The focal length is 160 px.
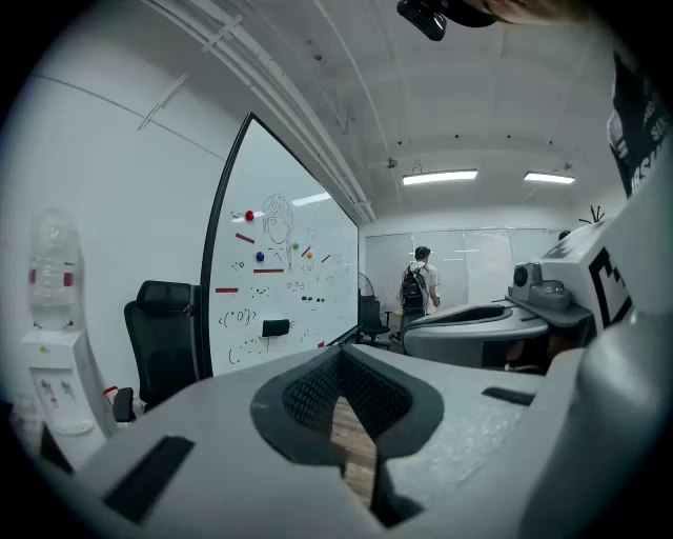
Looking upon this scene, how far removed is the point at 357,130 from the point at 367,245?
2.283 m

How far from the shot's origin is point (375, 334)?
8.070ft

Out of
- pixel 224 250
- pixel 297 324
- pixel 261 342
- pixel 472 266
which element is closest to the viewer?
pixel 224 250

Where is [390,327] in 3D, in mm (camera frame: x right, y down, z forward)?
(1019, 1138, 2847)

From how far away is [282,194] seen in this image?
0.550m

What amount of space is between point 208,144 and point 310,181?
1.641m

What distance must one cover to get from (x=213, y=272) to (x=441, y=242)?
11.784ft

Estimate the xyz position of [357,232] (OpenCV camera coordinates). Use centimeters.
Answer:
(17.6, -32.4, 138.8)

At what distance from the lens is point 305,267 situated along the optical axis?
2.237 ft

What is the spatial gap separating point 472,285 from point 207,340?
3.703m

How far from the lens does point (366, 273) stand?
343.1 centimetres

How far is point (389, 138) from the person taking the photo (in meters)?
2.262

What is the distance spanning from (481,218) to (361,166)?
273.3cm

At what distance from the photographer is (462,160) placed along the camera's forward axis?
218.9 centimetres

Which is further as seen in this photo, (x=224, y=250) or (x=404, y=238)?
(x=404, y=238)

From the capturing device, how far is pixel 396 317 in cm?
283.6

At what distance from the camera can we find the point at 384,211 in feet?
11.345

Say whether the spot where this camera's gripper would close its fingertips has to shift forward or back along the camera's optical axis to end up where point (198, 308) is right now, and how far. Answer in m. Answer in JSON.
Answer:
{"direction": "forward", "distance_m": 0.167}

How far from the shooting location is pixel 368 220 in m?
3.433

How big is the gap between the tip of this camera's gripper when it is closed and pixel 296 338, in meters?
0.565

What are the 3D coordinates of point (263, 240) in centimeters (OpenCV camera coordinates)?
(-23.4, -8.9, 47.4)

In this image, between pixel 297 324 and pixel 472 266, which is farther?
pixel 472 266

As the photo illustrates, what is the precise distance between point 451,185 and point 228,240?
4147 millimetres

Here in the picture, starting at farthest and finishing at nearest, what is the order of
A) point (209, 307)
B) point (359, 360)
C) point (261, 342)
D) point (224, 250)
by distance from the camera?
1. point (261, 342)
2. point (224, 250)
3. point (209, 307)
4. point (359, 360)

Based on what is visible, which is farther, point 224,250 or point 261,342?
point 261,342

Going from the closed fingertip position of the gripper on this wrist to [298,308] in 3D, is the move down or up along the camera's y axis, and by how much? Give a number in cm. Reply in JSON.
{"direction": "down", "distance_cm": 11.2}

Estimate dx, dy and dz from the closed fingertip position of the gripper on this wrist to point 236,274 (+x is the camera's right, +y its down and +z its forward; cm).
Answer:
(-28.0, -3.8, 27.6)
